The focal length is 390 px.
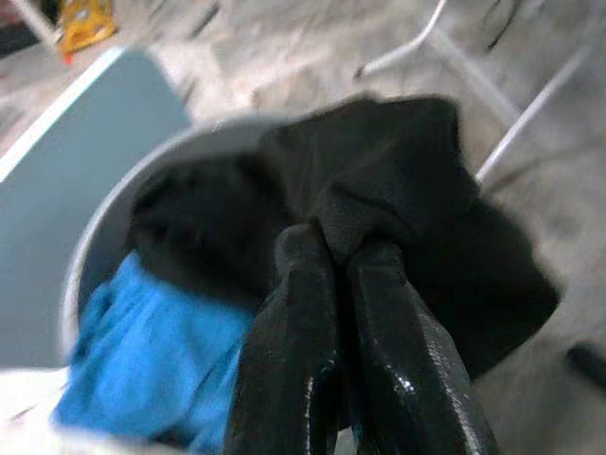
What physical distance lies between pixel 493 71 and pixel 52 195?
3.755ft

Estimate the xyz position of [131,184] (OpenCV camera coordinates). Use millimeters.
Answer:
(-178, -46, 389)

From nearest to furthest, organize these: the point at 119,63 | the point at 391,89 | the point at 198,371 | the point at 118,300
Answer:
the point at 198,371 < the point at 118,300 < the point at 119,63 < the point at 391,89

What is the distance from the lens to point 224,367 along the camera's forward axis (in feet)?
0.86

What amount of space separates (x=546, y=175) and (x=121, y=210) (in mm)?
950

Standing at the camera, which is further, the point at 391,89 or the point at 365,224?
the point at 391,89

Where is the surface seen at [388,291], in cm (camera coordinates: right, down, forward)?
(1.5, 1.1, 7.0)

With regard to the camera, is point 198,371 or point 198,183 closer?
point 198,371

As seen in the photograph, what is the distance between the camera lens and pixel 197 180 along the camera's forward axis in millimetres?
327

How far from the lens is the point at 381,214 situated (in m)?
0.09

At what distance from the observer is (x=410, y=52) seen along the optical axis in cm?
119.4

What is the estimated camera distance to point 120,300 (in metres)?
0.32

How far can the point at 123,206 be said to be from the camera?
388mm

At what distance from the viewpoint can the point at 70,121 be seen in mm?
389

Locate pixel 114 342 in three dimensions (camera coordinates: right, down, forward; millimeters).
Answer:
(-142, 84, 282)

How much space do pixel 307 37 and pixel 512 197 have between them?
2.855 ft

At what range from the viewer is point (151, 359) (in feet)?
0.86

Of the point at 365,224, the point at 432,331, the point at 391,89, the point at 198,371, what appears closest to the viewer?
the point at 432,331

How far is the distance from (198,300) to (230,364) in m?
0.05

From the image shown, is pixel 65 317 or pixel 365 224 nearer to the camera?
pixel 365 224

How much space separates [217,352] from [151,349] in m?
0.05

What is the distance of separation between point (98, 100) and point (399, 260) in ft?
1.42

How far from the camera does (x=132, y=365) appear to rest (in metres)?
0.26
